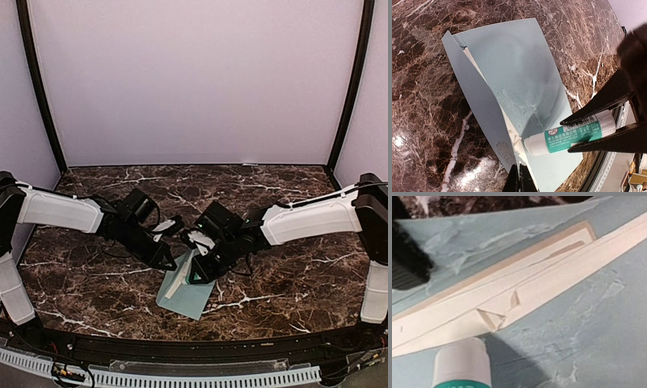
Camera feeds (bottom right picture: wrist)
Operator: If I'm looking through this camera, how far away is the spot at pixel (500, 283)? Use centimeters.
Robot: 11.5 centimeters
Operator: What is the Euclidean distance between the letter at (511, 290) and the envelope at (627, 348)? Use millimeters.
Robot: 49 millimeters
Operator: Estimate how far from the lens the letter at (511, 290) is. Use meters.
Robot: 0.115 meters
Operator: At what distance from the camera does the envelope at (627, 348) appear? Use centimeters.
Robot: 10.6 centimeters
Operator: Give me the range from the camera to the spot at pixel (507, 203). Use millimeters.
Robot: 114 millimeters
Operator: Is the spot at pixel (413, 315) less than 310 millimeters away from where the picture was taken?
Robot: yes
